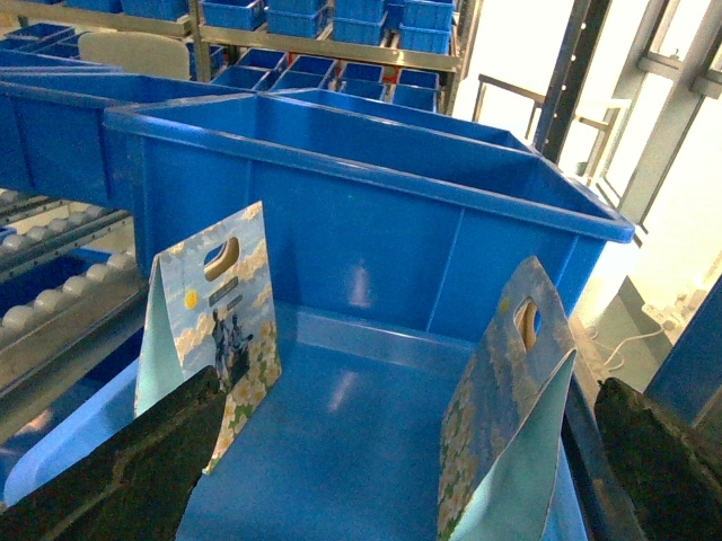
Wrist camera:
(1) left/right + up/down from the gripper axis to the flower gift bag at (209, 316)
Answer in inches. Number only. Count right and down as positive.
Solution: -4.4, 3.6
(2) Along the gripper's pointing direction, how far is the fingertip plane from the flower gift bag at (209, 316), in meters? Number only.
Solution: 0.155
